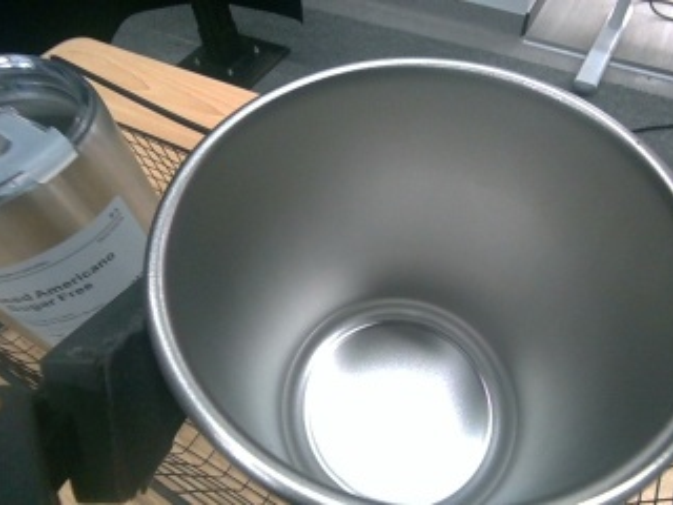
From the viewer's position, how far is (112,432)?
64 millimetres

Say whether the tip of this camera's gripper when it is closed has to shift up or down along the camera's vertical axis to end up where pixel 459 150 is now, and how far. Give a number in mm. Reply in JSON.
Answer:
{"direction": "up", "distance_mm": 28}

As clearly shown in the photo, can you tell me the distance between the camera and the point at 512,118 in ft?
0.285

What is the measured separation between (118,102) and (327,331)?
1.382 ft

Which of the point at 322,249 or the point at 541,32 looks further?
the point at 541,32

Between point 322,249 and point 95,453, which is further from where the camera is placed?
point 322,249

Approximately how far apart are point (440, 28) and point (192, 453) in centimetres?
166.5

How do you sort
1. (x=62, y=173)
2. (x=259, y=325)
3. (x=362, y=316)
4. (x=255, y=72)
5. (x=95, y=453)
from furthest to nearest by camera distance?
(x=255, y=72)
(x=62, y=173)
(x=362, y=316)
(x=259, y=325)
(x=95, y=453)

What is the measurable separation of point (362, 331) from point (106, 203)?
11.8 centimetres

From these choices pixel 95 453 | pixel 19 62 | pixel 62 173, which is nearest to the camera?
pixel 95 453

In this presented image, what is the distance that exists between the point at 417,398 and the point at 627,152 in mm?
71

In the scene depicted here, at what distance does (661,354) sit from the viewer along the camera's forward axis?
0.222 ft

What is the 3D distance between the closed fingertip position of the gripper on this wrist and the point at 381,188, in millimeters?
25

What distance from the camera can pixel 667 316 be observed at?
0.225ft

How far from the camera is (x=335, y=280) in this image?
0.112m

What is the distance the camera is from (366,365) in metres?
0.117

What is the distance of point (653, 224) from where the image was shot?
7.3 centimetres

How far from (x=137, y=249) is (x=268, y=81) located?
1.388 meters

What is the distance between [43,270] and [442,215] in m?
0.152

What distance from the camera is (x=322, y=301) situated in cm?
11.4

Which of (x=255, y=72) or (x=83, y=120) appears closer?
(x=83, y=120)

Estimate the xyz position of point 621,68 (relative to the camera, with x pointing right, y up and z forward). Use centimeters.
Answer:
(92.9, 60.1, 140.8)

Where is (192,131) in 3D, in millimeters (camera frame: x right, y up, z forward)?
(-126, 107, 414)

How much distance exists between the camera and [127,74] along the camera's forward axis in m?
0.474

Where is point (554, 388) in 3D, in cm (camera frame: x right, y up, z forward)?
(4.5, -2.8, 9.0)

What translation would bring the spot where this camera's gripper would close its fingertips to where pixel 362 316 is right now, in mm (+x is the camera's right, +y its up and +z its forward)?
(-11, -11, 12)

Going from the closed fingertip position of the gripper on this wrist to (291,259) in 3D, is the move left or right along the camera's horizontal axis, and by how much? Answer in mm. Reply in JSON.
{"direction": "left", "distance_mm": 28}
